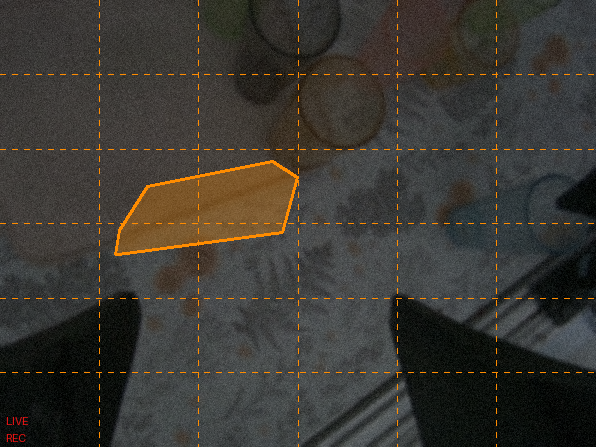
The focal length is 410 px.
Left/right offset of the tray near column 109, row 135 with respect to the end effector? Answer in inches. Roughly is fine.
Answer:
7 left
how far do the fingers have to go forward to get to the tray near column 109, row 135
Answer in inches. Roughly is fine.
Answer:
12
